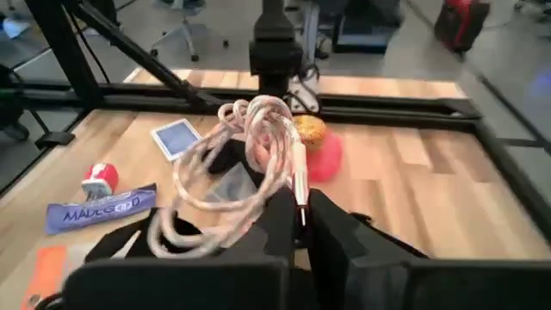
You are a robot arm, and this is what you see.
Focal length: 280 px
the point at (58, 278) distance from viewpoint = 0.307 m
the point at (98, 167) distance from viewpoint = 0.392 m
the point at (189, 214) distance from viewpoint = 0.371 m
